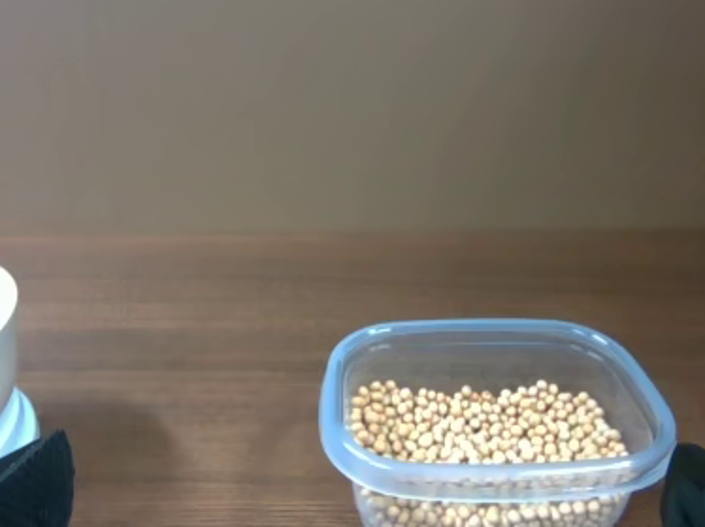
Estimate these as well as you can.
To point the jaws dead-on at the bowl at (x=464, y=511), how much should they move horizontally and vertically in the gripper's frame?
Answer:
4.1 centimeters to the right, 14.2 centimeters down
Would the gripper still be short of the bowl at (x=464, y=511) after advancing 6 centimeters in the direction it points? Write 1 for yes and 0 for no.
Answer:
1
